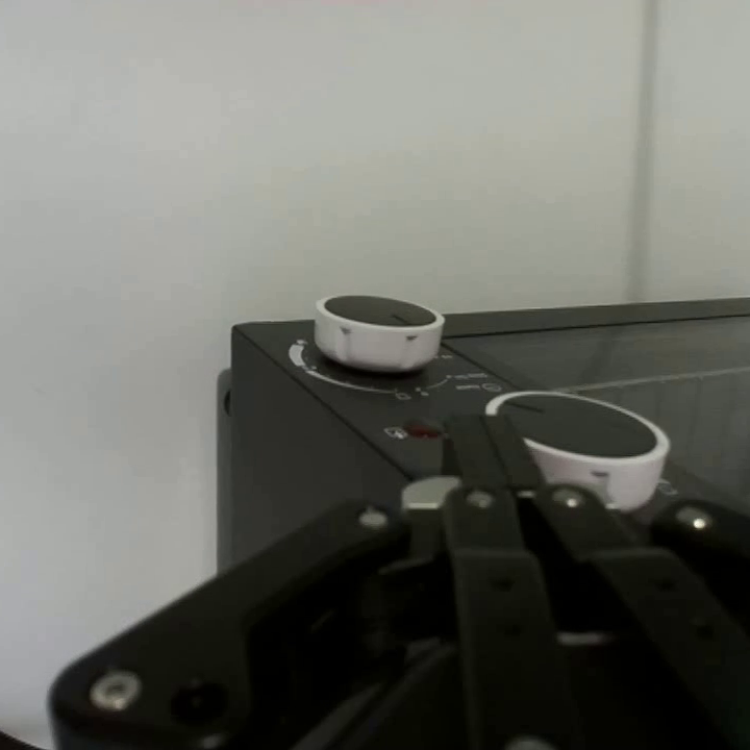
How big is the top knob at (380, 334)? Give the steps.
Physical size ≈ 3.8 cm
Edges: (315, 327), (439, 341)
Size in the image = √((439 - 315)² + (341 - 327)²) = 125 px
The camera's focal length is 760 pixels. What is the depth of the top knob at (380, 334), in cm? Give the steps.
Depth = focal length × physical size / size in the image = 760 × 3.8 / 125 = 23.1 cm
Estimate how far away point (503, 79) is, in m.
0.33
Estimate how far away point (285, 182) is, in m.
0.29
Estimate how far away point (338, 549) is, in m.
0.11
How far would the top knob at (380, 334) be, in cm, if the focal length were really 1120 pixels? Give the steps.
Depth = focal length × physical size / size in the image = 1120 × 3.8 / 125 = 34.0 cm
